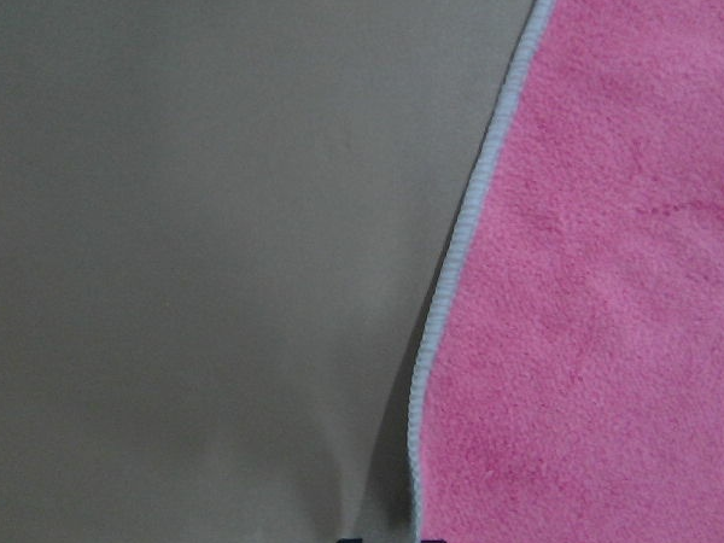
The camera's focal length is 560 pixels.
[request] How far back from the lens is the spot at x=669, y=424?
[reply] approx. 19.0 centimeters
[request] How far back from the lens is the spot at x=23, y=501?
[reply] approx. 15.5 centimeters
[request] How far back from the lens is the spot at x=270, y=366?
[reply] approx. 16.9 centimeters
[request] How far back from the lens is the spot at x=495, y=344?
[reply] approx. 18.0 centimeters
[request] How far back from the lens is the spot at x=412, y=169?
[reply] approx. 18.0 centimeters
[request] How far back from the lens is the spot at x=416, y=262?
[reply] approx. 17.9 centimeters
